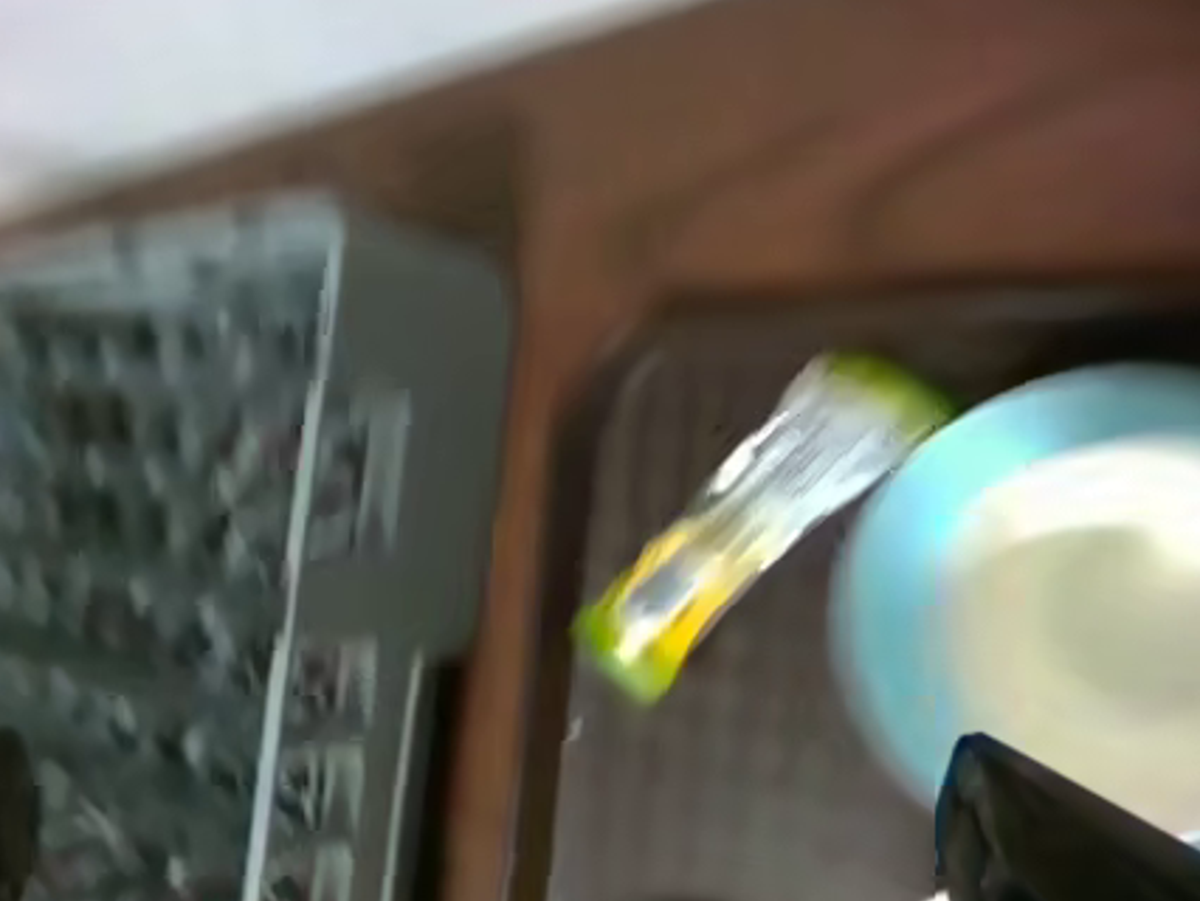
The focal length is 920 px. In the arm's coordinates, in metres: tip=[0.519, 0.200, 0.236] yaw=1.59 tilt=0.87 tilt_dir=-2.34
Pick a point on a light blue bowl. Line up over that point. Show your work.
Light blue bowl: at (1119, 401)
Where the gripper would land: (952, 688)
Offset right in the picture ≈ 0.044 m
Offset up in the picture ≈ 0.074 m
Picture right, in the arm's axes = (cos(yaw), sin(yaw)) = (cos(1.59), sin(1.59)) = (-0.019, 1.000)
Picture up, in the arm's axes = (-sin(yaw), cos(yaw)) = (-1.000, -0.019)
Move = offset right × picture right + offset up × picture up = 0.044 × (-0.019, 1.000) + 0.074 × (-1.000, -0.019) = (-0.075, 0.043) m
Goal = tip + move = (0.519, 0.200) + (-0.075, 0.043) = (0.444, 0.243) m
Distance to move = √((-0.075)² + 0.043²) = 0.086 m
Lined up before the move (within 0.02 m)? 0.086 ≥ 0.02, so no
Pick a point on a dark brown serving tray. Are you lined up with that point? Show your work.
Dark brown serving tray: at (725, 834)
Where the gripper would land: (952, 688)
Offset right in the picture ≈ -0.084 m
Offset up in the picture ≈ -0.057 m
Picture right, in the arm's axes = (cos(yaw), sin(yaw)) = (cos(1.59), sin(1.59)) = (-0.019, 1.000)
Picture up, in the arm's axes = (-sin(yaw), cos(yaw)) = (-1.000, -0.019)
Move = offset right × picture right + offset up × picture up = -0.084 × (-0.019, 1.000) + (-0.057) × (-1.000, -0.019) = (0.059, -0.083) m
Goal = tip + move = (0.519, 0.200) + (0.059, -0.083) = (0.578, 0.117) m
Distance to move = √(0.059² + (-0.083)²) = 0.102 m
Lined up (within 0.02 m)? 0.102 ≥ 0.02, so no
